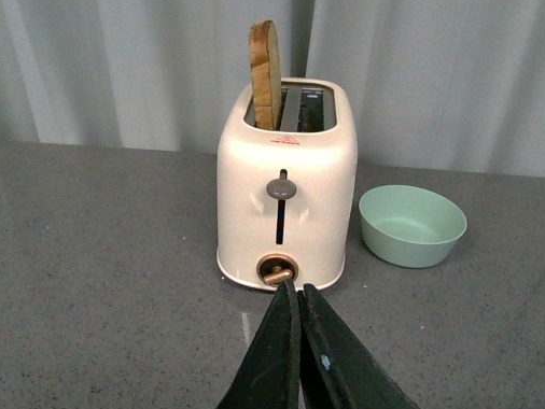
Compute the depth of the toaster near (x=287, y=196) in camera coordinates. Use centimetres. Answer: 33.4cm
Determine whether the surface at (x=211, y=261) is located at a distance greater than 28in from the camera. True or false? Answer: False
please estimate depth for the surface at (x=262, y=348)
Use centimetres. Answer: 7.5cm
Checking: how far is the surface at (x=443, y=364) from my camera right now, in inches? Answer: 14.7in
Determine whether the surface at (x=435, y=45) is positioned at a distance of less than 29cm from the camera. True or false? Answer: False
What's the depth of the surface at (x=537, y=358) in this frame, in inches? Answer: 15.0in
